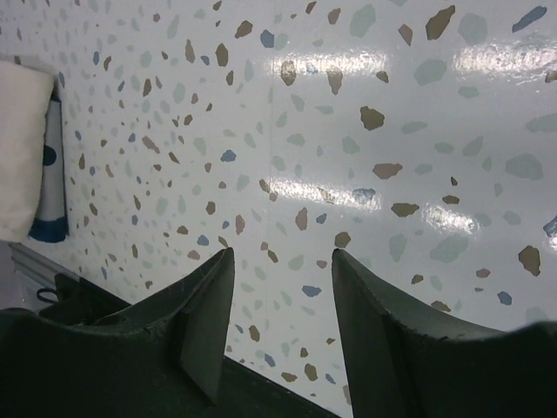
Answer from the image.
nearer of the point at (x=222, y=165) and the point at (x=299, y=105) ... the point at (x=299, y=105)
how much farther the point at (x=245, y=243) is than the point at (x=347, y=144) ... 0.081 metres
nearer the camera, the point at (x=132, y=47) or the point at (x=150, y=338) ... the point at (x=150, y=338)
